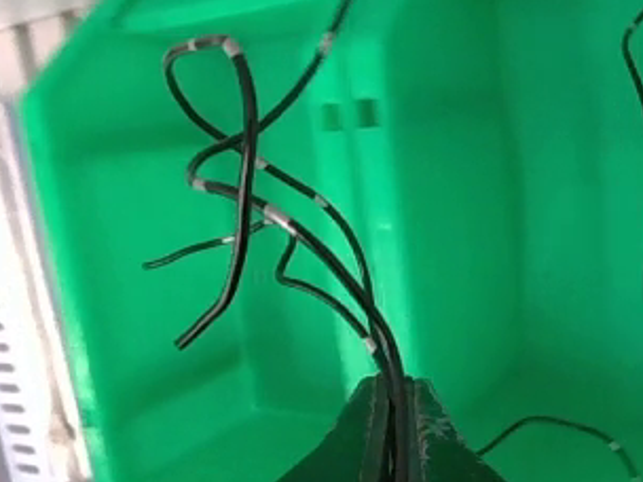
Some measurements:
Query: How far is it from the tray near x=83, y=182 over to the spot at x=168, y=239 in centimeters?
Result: 3.8 cm
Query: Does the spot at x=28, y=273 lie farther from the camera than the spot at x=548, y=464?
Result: yes
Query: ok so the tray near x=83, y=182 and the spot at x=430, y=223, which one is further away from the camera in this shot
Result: the tray near x=83, y=182
